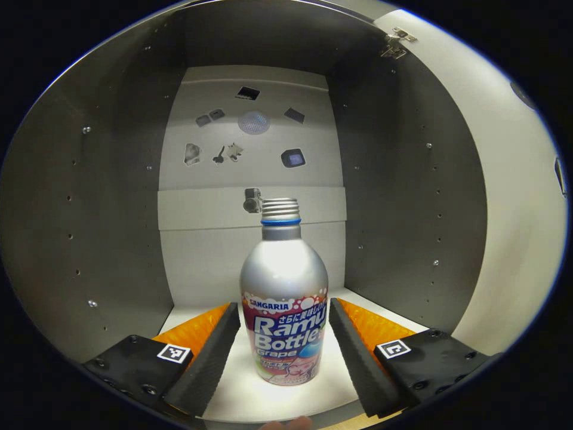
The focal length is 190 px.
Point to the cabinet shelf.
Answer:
[281,400]

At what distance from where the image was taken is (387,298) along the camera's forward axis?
252mm

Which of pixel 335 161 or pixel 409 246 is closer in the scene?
pixel 409 246

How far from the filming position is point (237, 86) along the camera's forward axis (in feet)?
1.08

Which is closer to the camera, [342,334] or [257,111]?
[342,334]

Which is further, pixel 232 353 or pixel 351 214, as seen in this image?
pixel 351 214

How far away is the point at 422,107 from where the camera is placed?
163 mm

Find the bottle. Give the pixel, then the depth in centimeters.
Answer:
(284,298), 10.1 centimeters

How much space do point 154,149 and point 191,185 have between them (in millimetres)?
104

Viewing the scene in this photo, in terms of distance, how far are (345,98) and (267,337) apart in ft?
1.52

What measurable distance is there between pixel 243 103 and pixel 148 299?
1.444 ft

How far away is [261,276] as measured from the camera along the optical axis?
0.11 meters

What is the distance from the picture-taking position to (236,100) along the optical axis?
1.085 feet

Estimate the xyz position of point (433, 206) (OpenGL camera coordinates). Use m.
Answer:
(0.178, 0.013, -0.184)

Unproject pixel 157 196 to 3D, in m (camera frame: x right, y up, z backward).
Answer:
(-0.225, 0.039, -0.282)

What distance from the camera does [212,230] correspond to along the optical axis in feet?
1.03

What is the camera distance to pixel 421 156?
193 mm

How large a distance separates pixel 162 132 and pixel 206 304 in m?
0.38

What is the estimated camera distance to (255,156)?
0.34 metres
